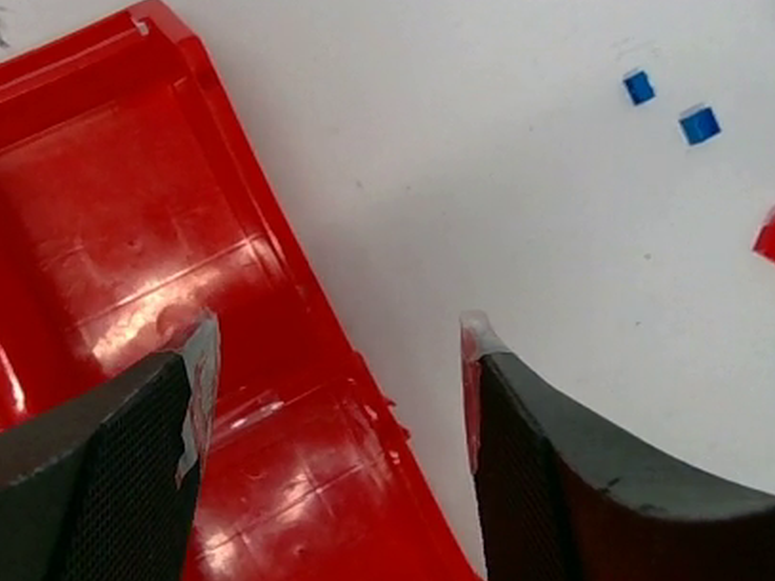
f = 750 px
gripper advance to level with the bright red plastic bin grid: 152 mm
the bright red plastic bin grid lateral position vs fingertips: Left 131 mm
